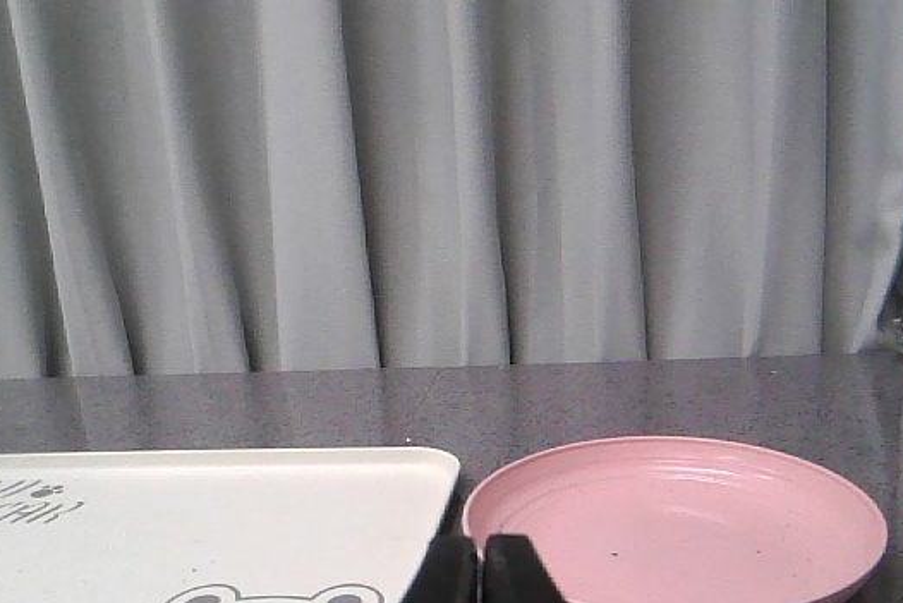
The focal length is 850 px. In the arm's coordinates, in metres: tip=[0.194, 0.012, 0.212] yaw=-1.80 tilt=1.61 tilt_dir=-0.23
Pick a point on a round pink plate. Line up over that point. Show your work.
Round pink plate: pixel (672, 540)
Spot straight below the gripper: below the image
Error right in the image ~ 0.092 m
Error up in the image ~ 0.279 m
Image right, in the arm's axes = (cos(yaw), sin(yaw)) = (cos(-1.80), sin(-1.80)) = (-0.227, -0.974)
Image up, in the arm's axes = (-sin(yaw), cos(yaw)) = (0.974, -0.227)
Move = error right * image right + error up * image up = 0.092 * (-0.227, -0.974) + 0.279 * (0.974, -0.227) = (0.251, -0.153) m
Target = tip + move = (0.194, 0.012) + (0.251, -0.153) = (0.445, -0.141) m
Distance to move = sqrt(0.251**2 + (-0.153)**2) = 0.294 m
Lined up already (within 0.02 m)? 0.294 >= 0.02, so no
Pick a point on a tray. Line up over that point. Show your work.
Tray: pixel (122, 591)
Spot straight below the gripper: below the image
Error right in the image ~ -0.185 m
Error up in the image ~ 0.267 m
Image right, in the arm's axes = (cos(yaw), sin(yaw)) = (cos(-1.80), sin(-1.80)) = (-0.227, -0.974)
Image up, in the arm's axes = (-sin(yaw), cos(yaw)) = (0.974, -0.227)
Move = error right * image right + error up * image up = -0.185 * (-0.227, -0.974) + 0.267 * (0.974, -0.227) = (0.302, 0.120) m
Target = tip + move = (0.194, 0.012) + (0.302, 0.120) = (0.496, 0.132) m
Distance to move = sqrt(0.302**2 + 0.120**2) = 0.325 m
Lined up already (within 0.02 m)? 0.325 >= 0.02, so no
